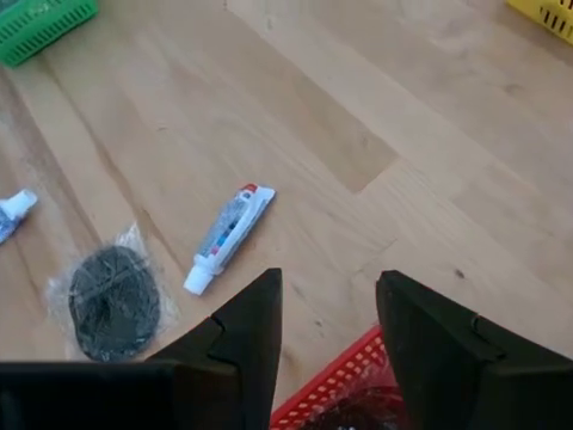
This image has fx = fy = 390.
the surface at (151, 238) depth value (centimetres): 33.3
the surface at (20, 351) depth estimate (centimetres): 32.6
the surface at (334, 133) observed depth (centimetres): 32.3
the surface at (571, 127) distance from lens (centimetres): 27.6
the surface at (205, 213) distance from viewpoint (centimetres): 32.7
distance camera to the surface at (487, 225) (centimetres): 26.7
